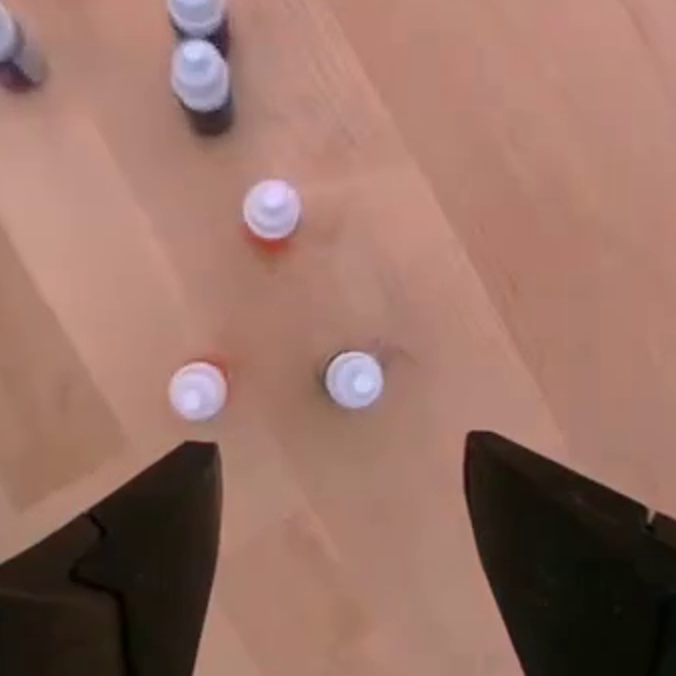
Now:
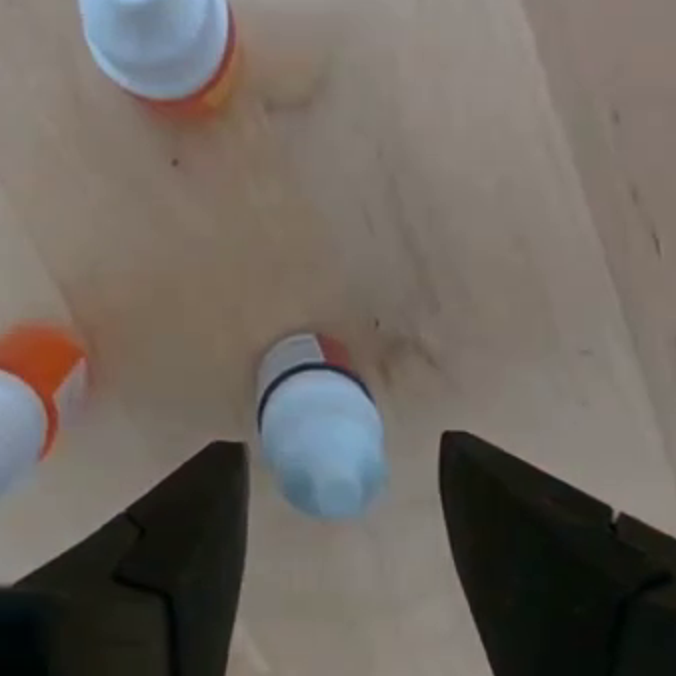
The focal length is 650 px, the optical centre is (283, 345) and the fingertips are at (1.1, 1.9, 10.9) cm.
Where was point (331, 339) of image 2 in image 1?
[356, 349]
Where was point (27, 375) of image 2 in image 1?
[214, 367]
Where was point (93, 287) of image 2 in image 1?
[231, 333]
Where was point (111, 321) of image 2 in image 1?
[242, 351]
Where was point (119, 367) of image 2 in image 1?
[248, 371]
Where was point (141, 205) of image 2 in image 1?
[255, 291]
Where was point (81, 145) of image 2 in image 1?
[226, 264]
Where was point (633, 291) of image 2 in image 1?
[510, 316]
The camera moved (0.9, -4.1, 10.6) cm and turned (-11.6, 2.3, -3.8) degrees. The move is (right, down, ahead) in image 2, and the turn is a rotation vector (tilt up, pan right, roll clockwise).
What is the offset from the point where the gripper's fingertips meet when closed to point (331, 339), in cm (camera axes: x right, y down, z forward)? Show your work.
Match in image 1: (356, 349)
Lens distortion: small
With the camera's turn undone = (356, 349) rotated by (11.6, -2.3, 3.8) degrees = (335, 220)
Disparity in y = 220 - 339 = -119 px
Pixels from centre = 220 - 345 = -125 px
Depth = (focal length · move down - pixels from centre · move ahead) / disparity = (650 · (-4.1) - (-125) · 10.6) / (-119) = (-2665 - (-1325)) / (-119) = -1340 / (-119) = 11.3 cm
Right of the camera = (x - centre x) · depth / focal length = (331 - 283) · 11.3 / 650 = 0.8 cm
Down from the camera = (y - centre y) · depth / focal length = (339 - 345) · 11.3 / 650 = -0.1 cm
Offset = (right, down, depth) - fingertips = (0.8, -0.1, 11.3) - (1.1, 1.9, 10.9) = (-0.3, -2.0, 0.4) cm
Between the fingers? maybe
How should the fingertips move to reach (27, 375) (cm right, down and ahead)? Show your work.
Match in image 1: (214, 367)
Lens distortion: small
With the camera's turn undone = (214, 367) rotated by (11.6, -2.3, 3.8) degrees = (189, 229)
Disparity in x = 189 - 27 = 162 px
Pixels from centre = 189 - 283 = -94 px
Depth = (focal length · move right - pixels from centre · move ahead) / disparity = (650 · 0.9 - (-94) · 10.6) / 162 = (585 - (-996.4)) / 162 = 1581.4 / 162 = 9.8 cm
Right of the camera = (x - centre x) · depth / focal length = (27 - 283) · 9.8 / 650 = -3.9 cm
Down from the camera = (y - centre y) · depth / focal length = (375 - 345) · 9.8 / 650 = 0.5 cm
Offset = (right, down, depth) - fingertips = (-3.9, 0.5, 9.8) - (1.1, 1.9, 10.9) = (-5.0, -1.4, -1.1) cm
Between the fingers? maybe
